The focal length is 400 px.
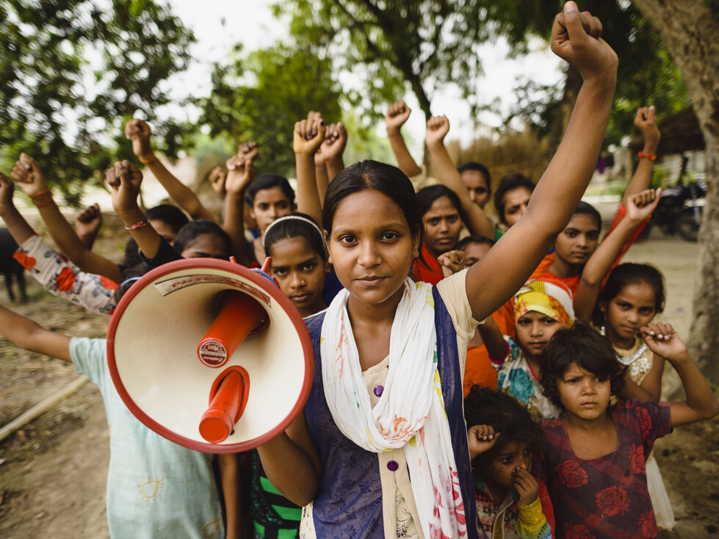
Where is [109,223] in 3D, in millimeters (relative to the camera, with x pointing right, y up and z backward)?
(-5787, 1058, -9214)

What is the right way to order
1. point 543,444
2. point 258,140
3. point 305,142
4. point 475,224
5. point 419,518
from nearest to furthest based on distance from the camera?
point 419,518 < point 543,444 < point 305,142 < point 475,224 < point 258,140

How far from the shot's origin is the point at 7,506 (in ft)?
9.07

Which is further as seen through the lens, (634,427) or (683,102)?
(683,102)

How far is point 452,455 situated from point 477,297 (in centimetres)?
43

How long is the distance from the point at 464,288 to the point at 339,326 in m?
0.37

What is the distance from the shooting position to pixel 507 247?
1041 mm

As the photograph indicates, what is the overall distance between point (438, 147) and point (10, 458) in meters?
4.01

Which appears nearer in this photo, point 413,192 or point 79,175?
point 413,192

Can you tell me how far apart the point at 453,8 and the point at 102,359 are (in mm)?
10326

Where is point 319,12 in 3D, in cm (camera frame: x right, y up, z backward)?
(-100, 647, -1015)

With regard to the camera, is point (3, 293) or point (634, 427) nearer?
point (634, 427)

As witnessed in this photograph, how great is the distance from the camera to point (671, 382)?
3386 millimetres

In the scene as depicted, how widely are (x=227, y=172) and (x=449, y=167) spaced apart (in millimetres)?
1677

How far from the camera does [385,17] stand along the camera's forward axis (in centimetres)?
950

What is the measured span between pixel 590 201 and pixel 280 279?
2231 cm

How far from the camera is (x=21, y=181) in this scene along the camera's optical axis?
200cm

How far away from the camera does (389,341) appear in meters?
1.19

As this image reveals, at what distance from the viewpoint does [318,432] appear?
1.18m

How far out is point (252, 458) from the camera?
1.87 m

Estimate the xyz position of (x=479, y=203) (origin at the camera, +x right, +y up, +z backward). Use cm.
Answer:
(103, 57, -352)

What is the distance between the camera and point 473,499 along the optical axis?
123 cm

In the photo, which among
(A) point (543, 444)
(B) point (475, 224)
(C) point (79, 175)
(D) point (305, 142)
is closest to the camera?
(A) point (543, 444)
